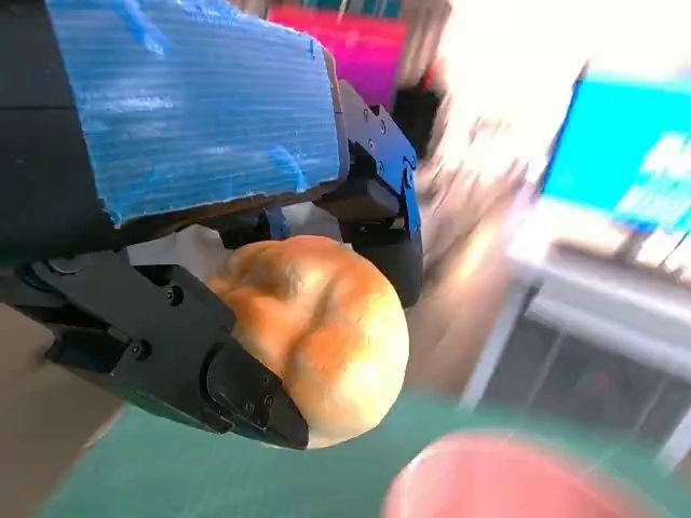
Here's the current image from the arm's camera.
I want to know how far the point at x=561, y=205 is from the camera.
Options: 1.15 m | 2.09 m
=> 1.15 m
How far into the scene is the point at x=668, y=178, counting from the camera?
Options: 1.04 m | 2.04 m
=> 1.04 m
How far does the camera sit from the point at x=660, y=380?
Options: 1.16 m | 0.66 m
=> 1.16 m
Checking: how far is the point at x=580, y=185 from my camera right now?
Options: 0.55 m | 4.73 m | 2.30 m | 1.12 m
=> 1.12 m
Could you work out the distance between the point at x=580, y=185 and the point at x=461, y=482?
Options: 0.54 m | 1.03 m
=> 1.03 m
